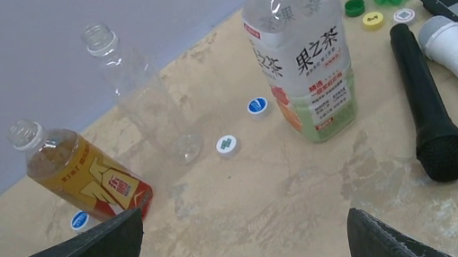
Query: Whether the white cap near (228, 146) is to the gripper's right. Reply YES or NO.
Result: NO
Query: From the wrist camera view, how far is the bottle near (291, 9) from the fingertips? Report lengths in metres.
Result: approximately 0.218 metres
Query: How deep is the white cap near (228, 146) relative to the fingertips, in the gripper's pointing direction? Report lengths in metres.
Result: approximately 0.242 metres
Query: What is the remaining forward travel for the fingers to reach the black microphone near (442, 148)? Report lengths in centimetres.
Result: approximately 14.8 centimetres
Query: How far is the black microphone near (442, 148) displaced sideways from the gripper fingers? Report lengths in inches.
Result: right 7.1 inches
